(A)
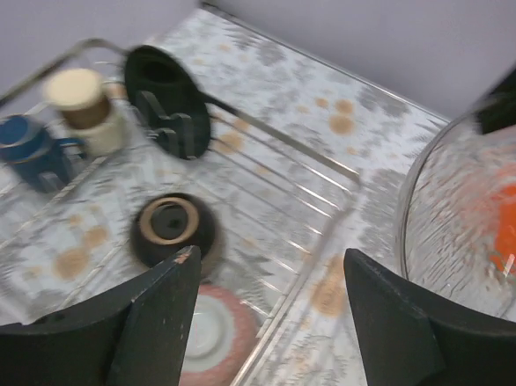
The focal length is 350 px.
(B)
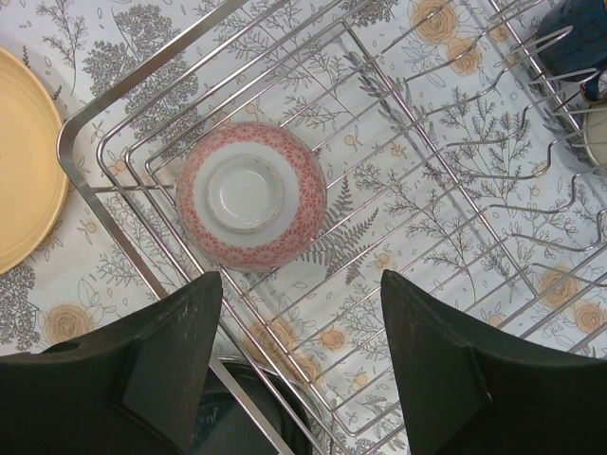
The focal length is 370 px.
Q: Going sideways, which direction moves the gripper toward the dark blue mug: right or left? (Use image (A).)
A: left
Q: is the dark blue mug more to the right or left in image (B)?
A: right
